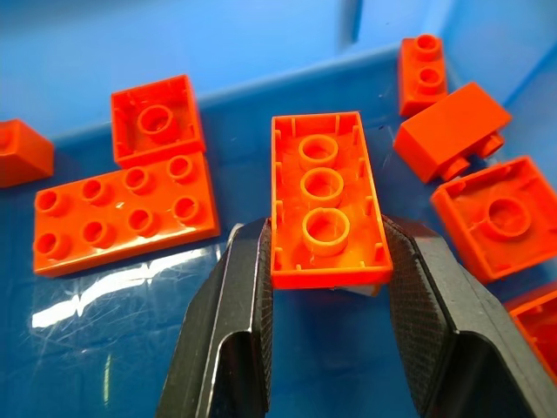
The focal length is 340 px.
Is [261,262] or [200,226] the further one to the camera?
[200,226]

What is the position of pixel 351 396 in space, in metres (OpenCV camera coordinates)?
(0.021, 0.051, 0.093)

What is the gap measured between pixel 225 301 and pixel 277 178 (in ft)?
0.154

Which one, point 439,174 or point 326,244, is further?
point 439,174

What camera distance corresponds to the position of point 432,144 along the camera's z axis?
0.360ft

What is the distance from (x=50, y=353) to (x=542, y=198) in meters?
0.161

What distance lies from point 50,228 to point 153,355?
0.055m

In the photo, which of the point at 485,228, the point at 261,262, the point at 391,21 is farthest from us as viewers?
the point at 391,21

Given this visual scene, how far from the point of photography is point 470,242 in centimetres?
10.0

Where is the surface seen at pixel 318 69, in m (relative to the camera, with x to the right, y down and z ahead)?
(0.017, -0.056, 0.137)

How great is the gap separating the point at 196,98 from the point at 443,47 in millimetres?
98

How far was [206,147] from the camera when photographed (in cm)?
12.9

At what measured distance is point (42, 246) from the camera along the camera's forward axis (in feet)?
0.370

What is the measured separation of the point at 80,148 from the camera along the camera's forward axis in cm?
13.4

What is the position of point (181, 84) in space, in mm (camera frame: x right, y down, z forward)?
(-34, -45, 125)

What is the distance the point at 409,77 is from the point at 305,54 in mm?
40

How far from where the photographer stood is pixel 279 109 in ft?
0.438

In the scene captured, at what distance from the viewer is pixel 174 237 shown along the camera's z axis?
111 millimetres

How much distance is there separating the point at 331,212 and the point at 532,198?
0.066 meters

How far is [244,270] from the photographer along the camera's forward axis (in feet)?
0.234

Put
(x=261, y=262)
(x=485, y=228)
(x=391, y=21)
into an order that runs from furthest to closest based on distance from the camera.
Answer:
(x=391, y=21)
(x=485, y=228)
(x=261, y=262)

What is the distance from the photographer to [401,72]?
0.130 m
